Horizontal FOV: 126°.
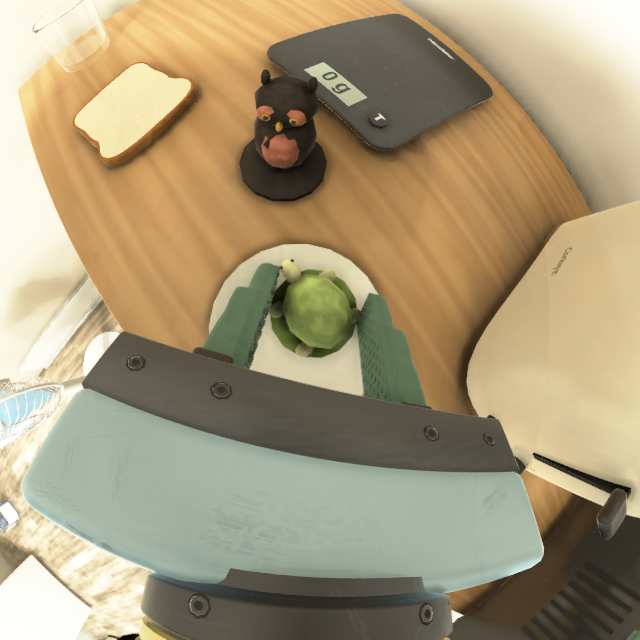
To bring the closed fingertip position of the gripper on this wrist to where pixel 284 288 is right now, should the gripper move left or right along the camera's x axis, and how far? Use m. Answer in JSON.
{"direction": "left", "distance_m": 0.018}

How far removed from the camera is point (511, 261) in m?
0.24

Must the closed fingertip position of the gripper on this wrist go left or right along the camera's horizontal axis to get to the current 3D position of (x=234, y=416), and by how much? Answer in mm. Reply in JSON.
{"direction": "left", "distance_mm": 17}

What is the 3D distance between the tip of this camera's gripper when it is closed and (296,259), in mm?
57

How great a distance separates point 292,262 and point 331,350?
0.166ft

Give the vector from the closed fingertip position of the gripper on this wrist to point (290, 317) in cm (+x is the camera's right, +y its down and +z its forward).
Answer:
(-1.4, 1.2, -1.6)

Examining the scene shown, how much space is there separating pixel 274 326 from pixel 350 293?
0.145 ft

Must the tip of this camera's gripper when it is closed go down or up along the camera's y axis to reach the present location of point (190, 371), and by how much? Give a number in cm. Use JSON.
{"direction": "down", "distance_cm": 2.4}

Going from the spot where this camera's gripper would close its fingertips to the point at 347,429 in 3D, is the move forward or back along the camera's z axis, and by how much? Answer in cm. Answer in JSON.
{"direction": "back", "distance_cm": 9.3}

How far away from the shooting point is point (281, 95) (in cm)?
11.9

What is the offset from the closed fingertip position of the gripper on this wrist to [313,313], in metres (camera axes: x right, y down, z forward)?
(-0.003, 0.010, -0.019)

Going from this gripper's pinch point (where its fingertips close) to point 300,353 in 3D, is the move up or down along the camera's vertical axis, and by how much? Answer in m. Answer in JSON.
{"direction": "down", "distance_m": 0.030}

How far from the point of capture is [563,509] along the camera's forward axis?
0.853ft

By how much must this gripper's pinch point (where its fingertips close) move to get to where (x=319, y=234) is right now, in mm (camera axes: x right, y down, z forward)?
(0, -51, 61)

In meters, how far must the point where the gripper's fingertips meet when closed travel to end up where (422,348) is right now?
0.12

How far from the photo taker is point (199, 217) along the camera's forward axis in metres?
0.20

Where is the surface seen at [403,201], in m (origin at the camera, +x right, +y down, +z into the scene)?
(0.070, -0.099, 0.224)

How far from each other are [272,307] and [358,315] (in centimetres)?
4.5

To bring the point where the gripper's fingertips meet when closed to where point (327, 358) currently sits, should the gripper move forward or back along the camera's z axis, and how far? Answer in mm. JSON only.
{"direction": "forward", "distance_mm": 55}

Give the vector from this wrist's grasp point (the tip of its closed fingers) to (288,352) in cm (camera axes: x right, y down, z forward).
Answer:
(-2.2, 3.6, 5.1)
